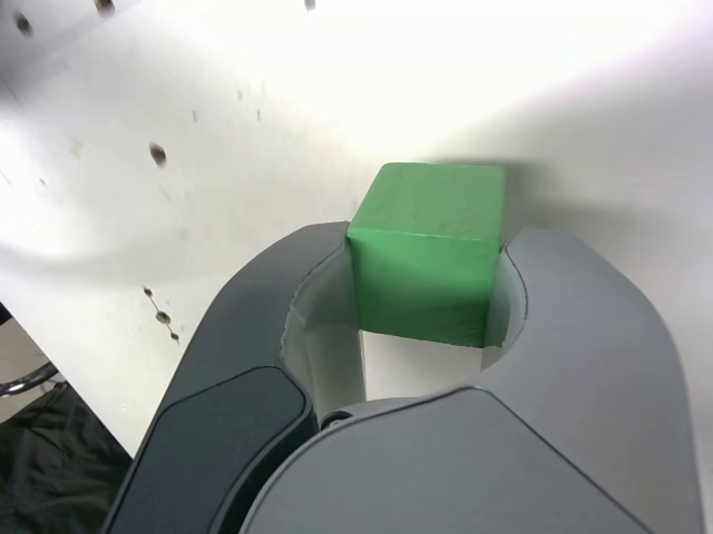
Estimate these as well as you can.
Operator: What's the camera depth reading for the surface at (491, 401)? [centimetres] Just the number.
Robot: 6.1
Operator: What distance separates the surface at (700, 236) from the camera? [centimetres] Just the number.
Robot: 16.5
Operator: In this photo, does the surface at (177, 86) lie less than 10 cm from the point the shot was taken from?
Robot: No
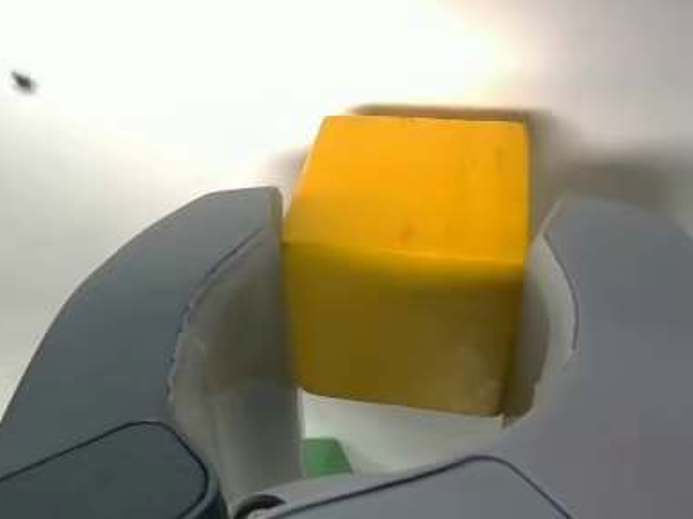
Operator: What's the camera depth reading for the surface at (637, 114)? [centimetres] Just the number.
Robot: 14.5
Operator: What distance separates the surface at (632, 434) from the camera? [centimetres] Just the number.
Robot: 6.7
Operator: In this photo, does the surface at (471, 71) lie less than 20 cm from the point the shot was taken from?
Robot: Yes
